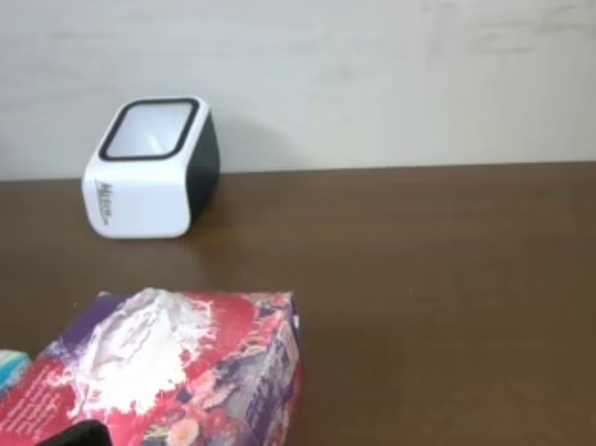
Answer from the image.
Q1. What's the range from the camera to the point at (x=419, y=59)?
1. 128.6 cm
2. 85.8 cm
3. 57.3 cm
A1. 3

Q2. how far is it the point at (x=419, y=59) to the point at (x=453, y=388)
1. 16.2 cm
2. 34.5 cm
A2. 2

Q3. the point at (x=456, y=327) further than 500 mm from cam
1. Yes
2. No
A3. 2

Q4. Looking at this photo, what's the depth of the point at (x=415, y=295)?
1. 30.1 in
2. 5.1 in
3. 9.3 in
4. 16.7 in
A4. 4

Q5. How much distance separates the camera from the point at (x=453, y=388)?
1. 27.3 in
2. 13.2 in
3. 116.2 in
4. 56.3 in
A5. 2

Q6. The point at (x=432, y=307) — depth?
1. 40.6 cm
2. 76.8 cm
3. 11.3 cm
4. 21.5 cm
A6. 1

